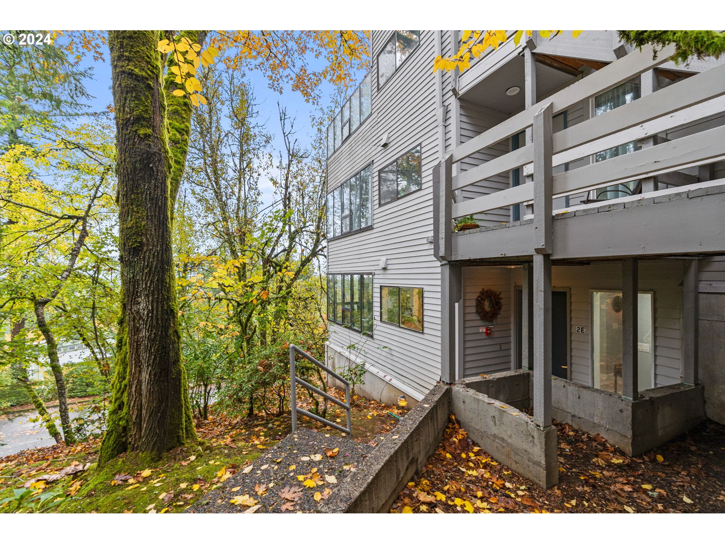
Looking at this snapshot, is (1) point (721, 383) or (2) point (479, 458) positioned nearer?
(2) point (479, 458)

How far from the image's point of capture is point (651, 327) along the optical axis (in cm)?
436

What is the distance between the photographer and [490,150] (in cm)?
552

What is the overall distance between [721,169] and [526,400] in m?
3.76

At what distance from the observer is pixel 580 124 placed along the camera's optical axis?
2416 mm

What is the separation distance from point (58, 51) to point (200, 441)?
677 centimetres

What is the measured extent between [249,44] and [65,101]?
17.1ft

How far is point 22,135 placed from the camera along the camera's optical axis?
639 centimetres

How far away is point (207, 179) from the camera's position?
39.2 feet

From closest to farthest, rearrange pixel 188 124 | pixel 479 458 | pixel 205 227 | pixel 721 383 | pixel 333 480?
1. pixel 333 480
2. pixel 479 458
3. pixel 721 383
4. pixel 188 124
5. pixel 205 227

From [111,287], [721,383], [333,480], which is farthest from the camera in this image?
[111,287]

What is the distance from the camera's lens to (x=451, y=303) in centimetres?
368

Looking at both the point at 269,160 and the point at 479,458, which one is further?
the point at 269,160

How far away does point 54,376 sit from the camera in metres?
6.89

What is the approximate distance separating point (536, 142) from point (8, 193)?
32.2ft

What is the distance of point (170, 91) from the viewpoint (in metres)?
5.44

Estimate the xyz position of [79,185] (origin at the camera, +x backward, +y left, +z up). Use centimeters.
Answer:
(-731, 693, 211)

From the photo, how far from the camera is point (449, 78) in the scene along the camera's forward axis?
530 cm

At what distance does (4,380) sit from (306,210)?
10345mm

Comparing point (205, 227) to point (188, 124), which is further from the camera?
point (205, 227)

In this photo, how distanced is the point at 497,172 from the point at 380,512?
3.17 metres

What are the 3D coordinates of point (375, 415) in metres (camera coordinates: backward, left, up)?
(-6.14, -0.28, -2.96)

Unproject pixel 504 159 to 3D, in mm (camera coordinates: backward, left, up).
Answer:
(-3010, -1434, 1137)
